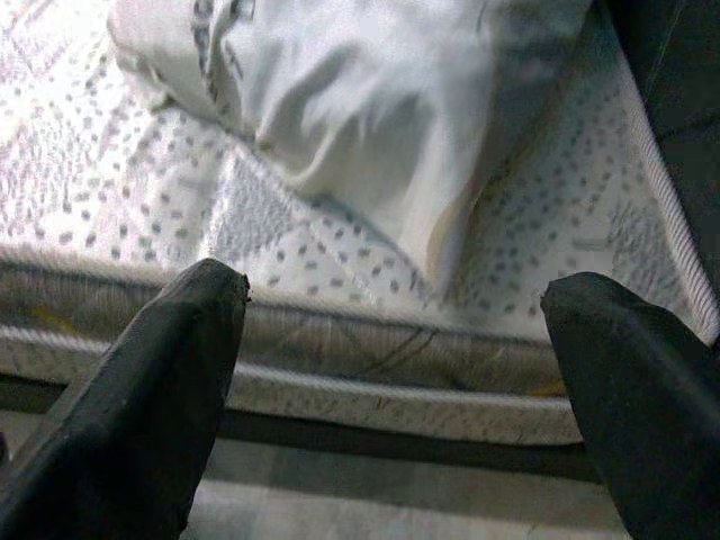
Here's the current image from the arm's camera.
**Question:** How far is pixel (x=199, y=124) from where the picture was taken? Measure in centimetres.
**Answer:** 36.3 cm

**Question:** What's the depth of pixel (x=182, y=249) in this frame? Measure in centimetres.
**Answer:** 30.0 cm

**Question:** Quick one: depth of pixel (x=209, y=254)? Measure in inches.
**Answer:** 11.8 in

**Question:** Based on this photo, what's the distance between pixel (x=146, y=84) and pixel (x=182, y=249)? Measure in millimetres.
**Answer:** 167 mm

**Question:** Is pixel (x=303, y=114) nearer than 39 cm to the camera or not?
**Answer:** Yep

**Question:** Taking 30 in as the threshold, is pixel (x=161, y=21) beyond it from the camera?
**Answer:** Nope

